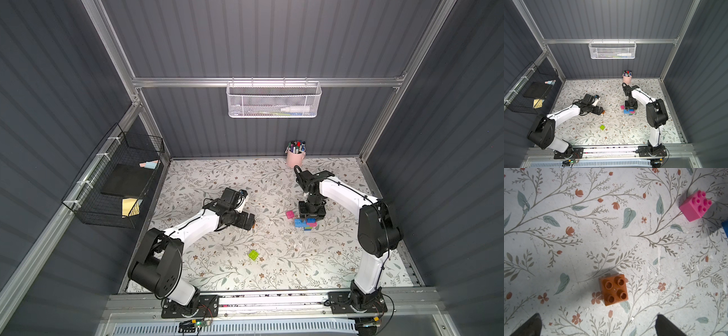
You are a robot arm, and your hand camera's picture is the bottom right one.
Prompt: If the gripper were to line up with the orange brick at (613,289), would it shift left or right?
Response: right

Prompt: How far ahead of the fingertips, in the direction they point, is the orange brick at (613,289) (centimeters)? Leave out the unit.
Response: 4.5

